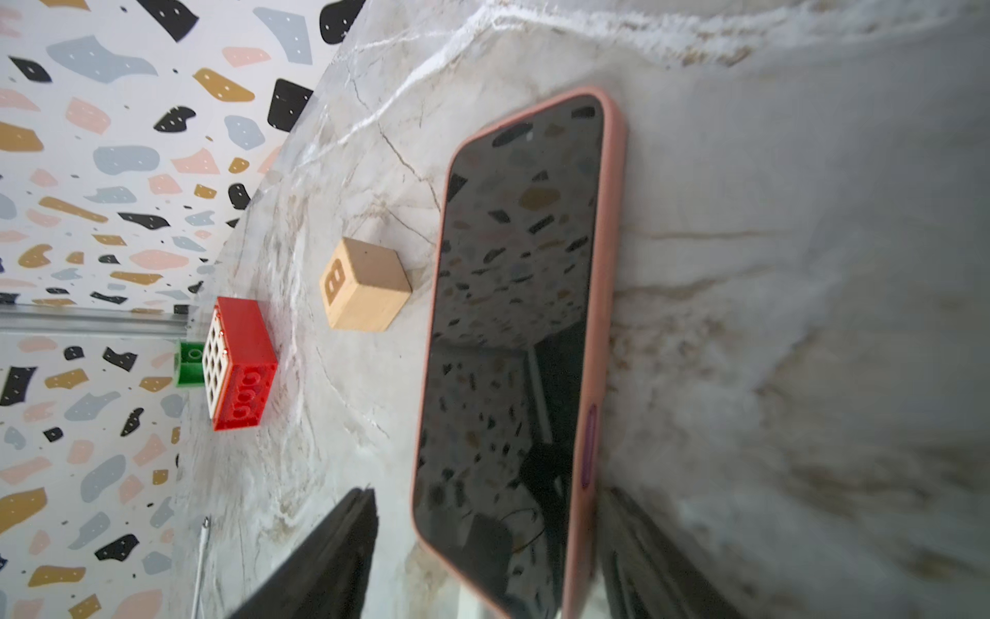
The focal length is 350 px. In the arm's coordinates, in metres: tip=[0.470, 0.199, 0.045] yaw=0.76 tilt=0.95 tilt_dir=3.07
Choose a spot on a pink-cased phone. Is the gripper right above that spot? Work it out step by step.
Pink-cased phone: at (579, 568)
Spot straight below the gripper: (521, 493)
Offset right in the picture ~ 0.015 m
Offset up in the picture ~ -0.016 m
Picture right, in the arm's axes = (cos(yaw), sin(yaw)) = (cos(0.76), sin(0.76)) = (0.725, 0.689)
Picture up, in the arm's axes = (-sin(yaw), cos(yaw)) = (-0.689, 0.725)
Move = offset right * picture right + offset up * picture up = 0.015 * (0.725, 0.689) + (-0.016) * (-0.689, 0.725) = (0.022, -0.001) m
Goal = tip + move = (0.470, 0.199) + (0.022, -0.001) = (0.492, 0.198) m
Distance to move = sqrt(0.022**2 + (-0.001)**2) = 0.022 m
Lined up (within 0.02 m)? 0.022 >= 0.02, so no
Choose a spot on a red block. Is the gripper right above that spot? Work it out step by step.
Red block: at (238, 355)
Spot straight below the gripper: (521, 493)
Offset right in the picture ~ -0.258 m
Offset up in the picture ~ 0.046 m
Picture right, in the arm's axes = (cos(yaw), sin(yaw)) = (cos(0.76), sin(0.76)) = (0.725, 0.689)
Picture up, in the arm's axes = (-sin(yaw), cos(yaw)) = (-0.689, 0.725)
Move = offset right * picture right + offset up * picture up = -0.258 * (0.725, 0.689) + 0.046 * (-0.689, 0.725) = (-0.219, -0.144) m
Goal = tip + move = (0.470, 0.199) + (-0.219, -0.144) = (0.251, 0.055) m
Distance to move = sqrt((-0.219)**2 + (-0.144)**2) = 0.262 m
Lined up (within 0.02 m)? 0.262 >= 0.02, so no
